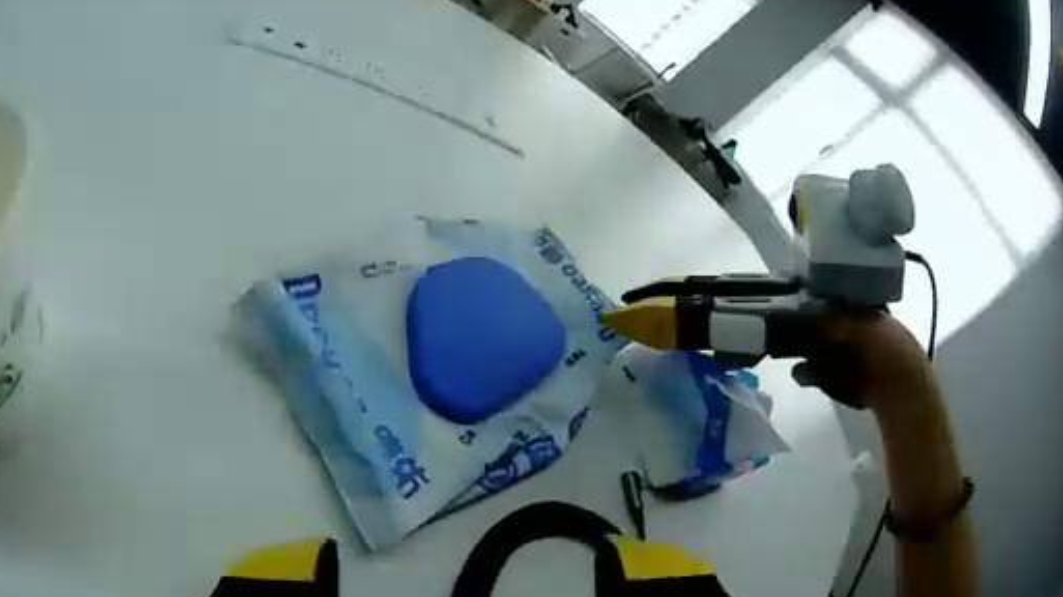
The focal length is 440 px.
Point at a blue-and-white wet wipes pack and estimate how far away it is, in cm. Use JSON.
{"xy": [322, 322], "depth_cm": 18.0}
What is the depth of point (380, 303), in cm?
20.4
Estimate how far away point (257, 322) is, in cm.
16.4
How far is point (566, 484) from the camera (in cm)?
23.5
